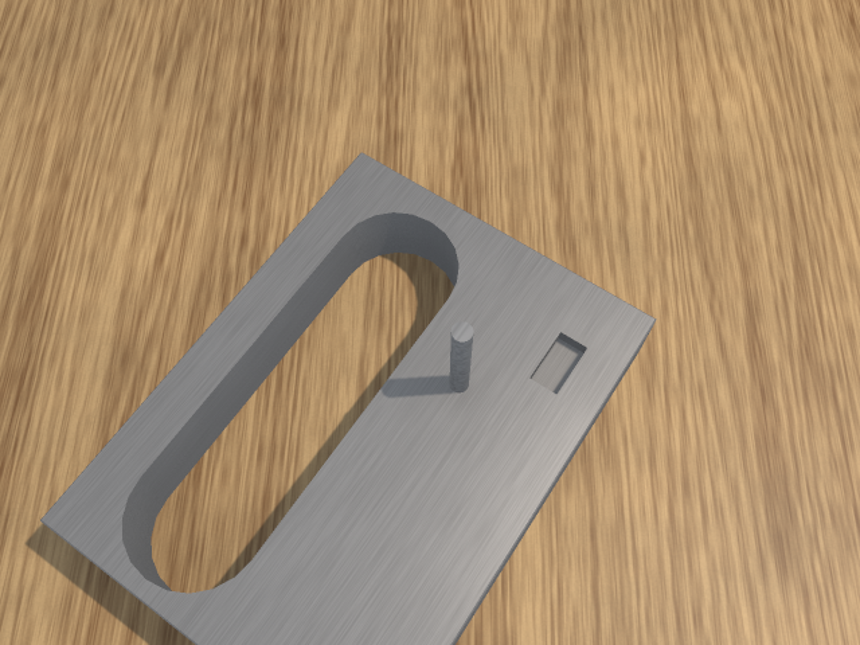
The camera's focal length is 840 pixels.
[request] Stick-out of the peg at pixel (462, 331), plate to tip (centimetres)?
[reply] 4
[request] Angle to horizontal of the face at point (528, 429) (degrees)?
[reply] 0
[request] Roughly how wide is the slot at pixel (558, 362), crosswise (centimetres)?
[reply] 1
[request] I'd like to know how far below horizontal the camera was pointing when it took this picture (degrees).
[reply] 65
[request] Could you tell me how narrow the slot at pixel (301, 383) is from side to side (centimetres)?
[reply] 5
